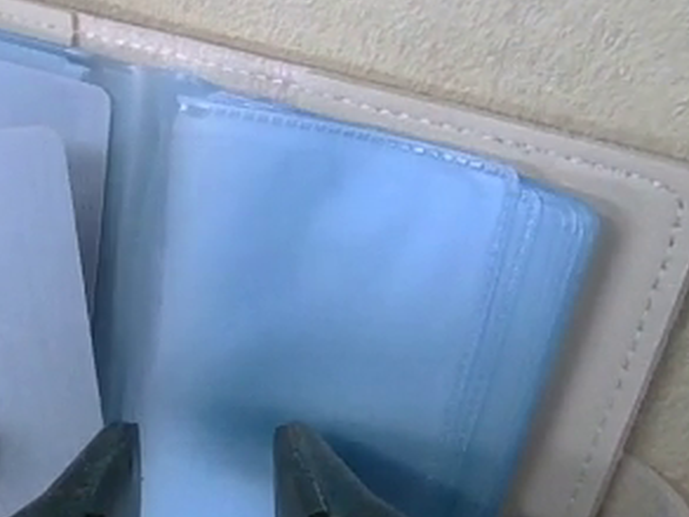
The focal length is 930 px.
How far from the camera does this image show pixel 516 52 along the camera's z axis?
0.129 meters

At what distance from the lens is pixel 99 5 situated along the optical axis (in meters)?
0.155

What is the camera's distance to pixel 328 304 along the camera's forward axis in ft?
0.471

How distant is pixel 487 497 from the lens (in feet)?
0.464

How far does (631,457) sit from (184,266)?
0.075 m

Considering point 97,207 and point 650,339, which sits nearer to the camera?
point 650,339

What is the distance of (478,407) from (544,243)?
2.6cm

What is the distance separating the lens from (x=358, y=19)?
0.137 metres

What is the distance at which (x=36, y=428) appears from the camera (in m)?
0.158

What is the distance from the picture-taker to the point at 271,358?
151 millimetres

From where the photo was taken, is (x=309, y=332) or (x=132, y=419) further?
(x=132, y=419)

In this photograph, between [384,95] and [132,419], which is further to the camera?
[132,419]

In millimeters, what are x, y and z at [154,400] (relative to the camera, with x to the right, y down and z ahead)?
(-34, 26, 164)

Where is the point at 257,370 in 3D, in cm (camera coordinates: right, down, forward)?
(-1.4, 1.9, 15.2)

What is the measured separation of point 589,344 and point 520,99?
3.5 centimetres

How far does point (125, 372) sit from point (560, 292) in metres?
0.079

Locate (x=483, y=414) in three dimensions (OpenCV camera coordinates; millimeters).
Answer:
(20, 23, 138)

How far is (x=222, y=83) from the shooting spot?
0.484 ft

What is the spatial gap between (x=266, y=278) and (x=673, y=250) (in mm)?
58

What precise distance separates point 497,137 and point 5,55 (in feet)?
0.284

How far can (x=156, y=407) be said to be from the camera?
16.4 cm
